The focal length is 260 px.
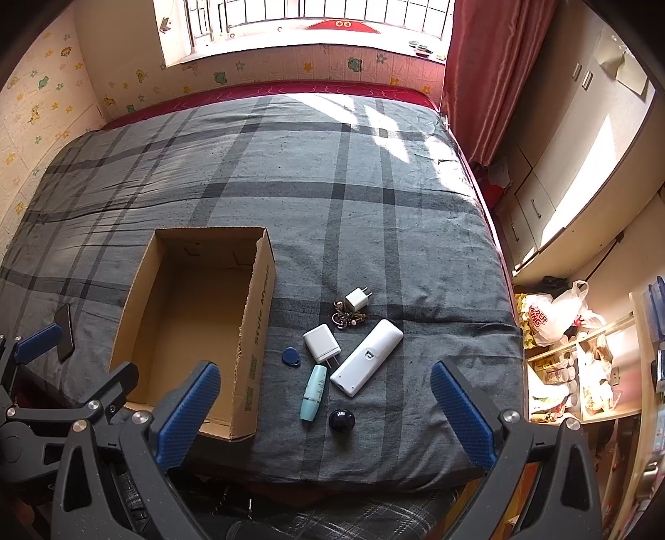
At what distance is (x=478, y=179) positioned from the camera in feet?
3.77

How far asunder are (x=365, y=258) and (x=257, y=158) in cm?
41.9

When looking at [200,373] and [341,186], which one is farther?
[341,186]

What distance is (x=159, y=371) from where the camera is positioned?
37.0cm

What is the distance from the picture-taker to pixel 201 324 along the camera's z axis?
415 millimetres

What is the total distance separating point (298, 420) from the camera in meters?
0.35

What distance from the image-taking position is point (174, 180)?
591mm

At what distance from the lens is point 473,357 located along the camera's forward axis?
0.38 m

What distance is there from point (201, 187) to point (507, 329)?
0.77m

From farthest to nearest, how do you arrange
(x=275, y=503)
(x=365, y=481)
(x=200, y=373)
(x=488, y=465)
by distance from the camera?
(x=275, y=503)
(x=365, y=481)
(x=200, y=373)
(x=488, y=465)

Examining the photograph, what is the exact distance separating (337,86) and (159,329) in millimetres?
1201

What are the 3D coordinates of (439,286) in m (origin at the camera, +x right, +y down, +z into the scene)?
(0.209, -0.003, 0.447)

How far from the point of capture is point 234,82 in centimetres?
96.3

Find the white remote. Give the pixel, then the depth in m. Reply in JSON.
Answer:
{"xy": [366, 358], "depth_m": 0.382}

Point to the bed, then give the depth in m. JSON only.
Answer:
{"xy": [374, 207], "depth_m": 0.538}

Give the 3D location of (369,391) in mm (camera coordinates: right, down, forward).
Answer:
(65, 160, 371)

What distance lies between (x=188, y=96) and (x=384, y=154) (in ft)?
3.99

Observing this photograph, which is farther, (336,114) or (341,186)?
(336,114)

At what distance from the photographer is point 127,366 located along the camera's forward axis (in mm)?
117
